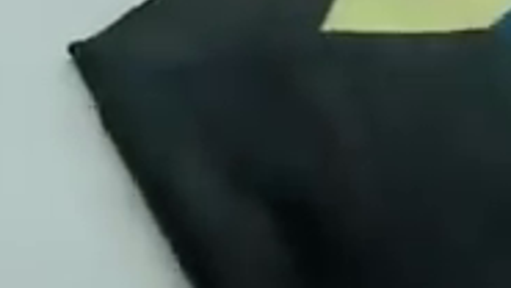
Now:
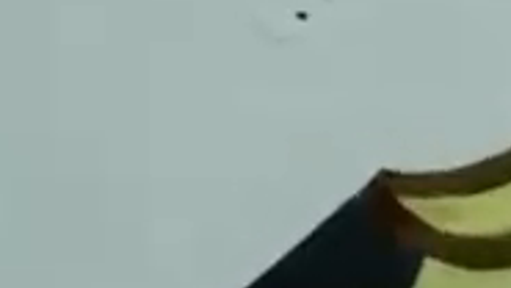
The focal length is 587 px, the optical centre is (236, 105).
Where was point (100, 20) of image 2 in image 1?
out of view
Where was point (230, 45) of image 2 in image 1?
out of view
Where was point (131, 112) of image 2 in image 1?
out of view
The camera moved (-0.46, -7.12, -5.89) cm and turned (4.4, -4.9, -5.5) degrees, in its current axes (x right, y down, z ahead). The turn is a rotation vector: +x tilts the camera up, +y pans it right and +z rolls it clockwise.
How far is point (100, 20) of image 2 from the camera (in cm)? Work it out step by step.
Same point in image 1: out of view, so can't triangulate
Estimated depth ≈ 40.7 cm
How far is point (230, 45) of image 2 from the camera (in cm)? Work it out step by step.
Same point in image 1: out of view, so can't triangulate
Estimated depth ≈ 38.7 cm
